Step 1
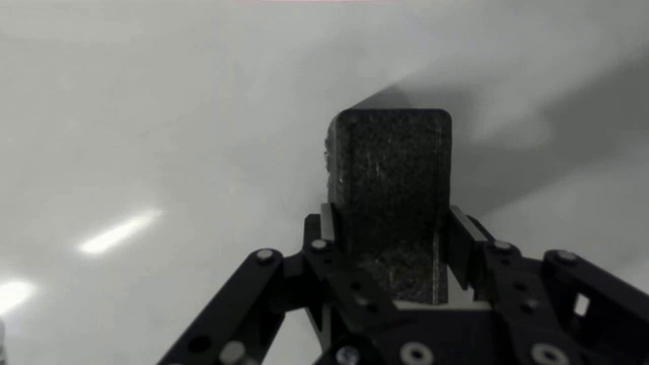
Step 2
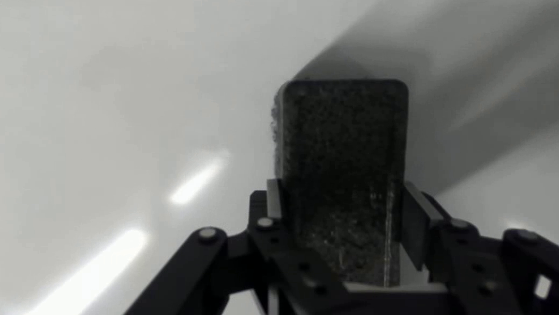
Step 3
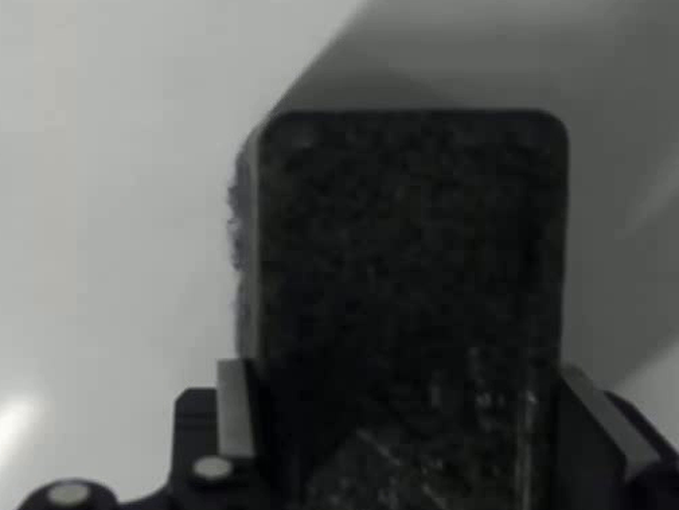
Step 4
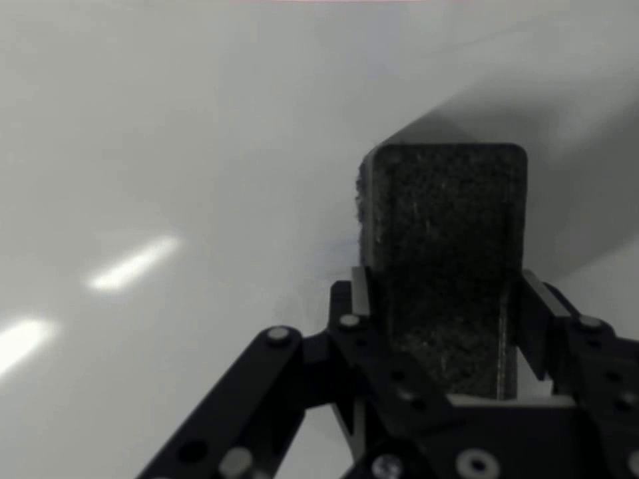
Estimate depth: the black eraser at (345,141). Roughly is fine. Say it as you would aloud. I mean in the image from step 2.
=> Fifteen centimetres.
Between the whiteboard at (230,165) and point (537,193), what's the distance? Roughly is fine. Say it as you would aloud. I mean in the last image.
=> Thirteen centimetres.
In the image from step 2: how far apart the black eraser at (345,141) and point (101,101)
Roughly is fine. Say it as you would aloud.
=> Thirteen centimetres.
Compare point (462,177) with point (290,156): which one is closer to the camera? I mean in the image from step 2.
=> Point (290,156).
